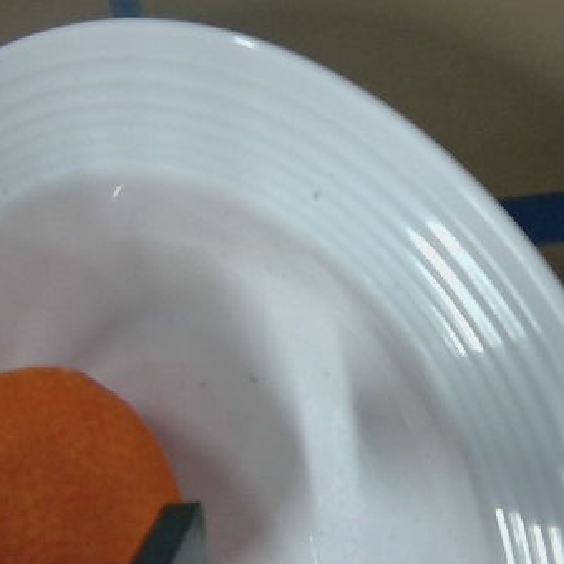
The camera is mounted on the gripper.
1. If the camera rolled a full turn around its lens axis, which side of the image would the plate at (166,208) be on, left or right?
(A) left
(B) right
A
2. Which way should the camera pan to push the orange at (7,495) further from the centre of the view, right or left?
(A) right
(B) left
A
